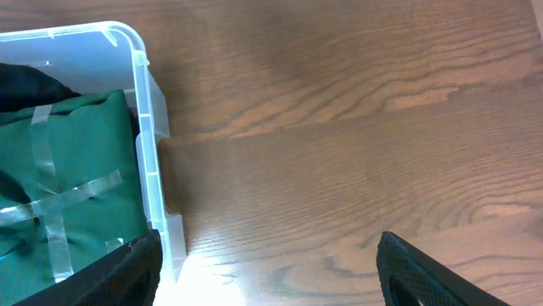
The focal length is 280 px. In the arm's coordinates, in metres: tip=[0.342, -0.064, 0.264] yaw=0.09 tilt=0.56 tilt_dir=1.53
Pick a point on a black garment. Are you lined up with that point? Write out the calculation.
Black garment: at (30, 89)
Spot straight below the gripper: (252, 204)
Error right in the picture: about -0.224 m
Error up in the picture: about 0.116 m
Picture right, in the arm's axes = (cos(yaw), sin(yaw)) = (cos(0.09), sin(0.09)) = (0.996, 0.090)
Picture up, in the arm's axes = (-sin(yaw), cos(yaw)) = (-0.090, 0.996)
Move = error right * picture right + error up * picture up = -0.224 * (0.996, 0.090) + 0.116 * (-0.090, 0.996) = (-0.234, 0.095) m
Target = tip + move = (0.342, -0.064) + (-0.234, 0.095) = (0.108, 0.031) m
Distance to move = sqrt((-0.234)^2 + 0.095^2) = 0.253 m
Lined up (within 0.02 m)? 0.253 >= 0.02, so no
